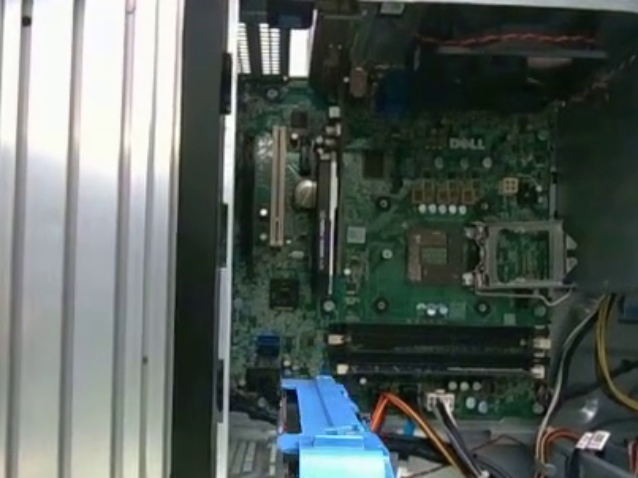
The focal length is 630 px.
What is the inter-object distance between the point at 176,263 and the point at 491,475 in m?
0.25

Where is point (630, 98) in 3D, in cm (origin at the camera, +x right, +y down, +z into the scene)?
(18.6, -8.3, 39.0)

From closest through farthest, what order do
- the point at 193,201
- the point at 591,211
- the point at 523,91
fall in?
the point at 193,201 → the point at 523,91 → the point at 591,211

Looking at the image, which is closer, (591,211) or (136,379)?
(591,211)

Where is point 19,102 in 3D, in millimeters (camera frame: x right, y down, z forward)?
(-230, -105, 481)

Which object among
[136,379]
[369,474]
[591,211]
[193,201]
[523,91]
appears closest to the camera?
[369,474]

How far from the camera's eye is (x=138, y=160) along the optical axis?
0.48 m

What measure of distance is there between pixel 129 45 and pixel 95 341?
0.23 m

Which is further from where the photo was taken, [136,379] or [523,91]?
[136,379]

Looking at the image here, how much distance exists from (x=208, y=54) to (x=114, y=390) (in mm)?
274

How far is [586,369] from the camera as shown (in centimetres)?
47.0

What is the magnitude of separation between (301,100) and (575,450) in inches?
12.00

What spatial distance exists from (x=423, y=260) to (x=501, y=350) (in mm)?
86

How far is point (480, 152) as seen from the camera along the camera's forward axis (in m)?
0.48

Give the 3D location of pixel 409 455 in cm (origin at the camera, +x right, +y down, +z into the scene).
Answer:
(6.0, 14.3, 40.9)

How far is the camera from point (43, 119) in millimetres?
480

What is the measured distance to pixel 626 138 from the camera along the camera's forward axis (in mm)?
393

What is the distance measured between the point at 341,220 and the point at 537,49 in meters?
0.18

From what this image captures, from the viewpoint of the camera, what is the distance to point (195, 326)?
299 mm

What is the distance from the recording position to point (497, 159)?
18.80 inches

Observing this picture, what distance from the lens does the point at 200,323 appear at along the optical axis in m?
0.30

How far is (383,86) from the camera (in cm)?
45.9
